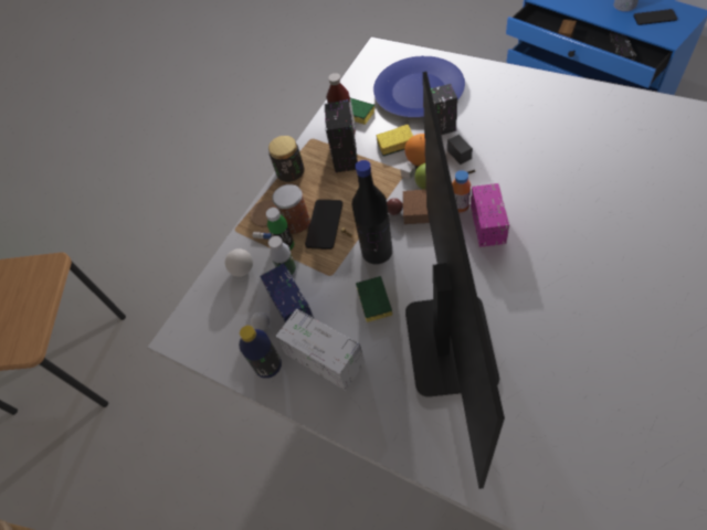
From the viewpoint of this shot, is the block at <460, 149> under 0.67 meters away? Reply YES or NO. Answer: NO
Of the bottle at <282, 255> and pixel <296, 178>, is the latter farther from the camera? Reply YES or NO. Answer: YES
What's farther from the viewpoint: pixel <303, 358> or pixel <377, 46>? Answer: pixel <377, 46>
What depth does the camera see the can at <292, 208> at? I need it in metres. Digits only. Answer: 1.33
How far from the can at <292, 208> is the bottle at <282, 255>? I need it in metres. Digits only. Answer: 0.13
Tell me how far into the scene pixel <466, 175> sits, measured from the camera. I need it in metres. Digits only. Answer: 1.31
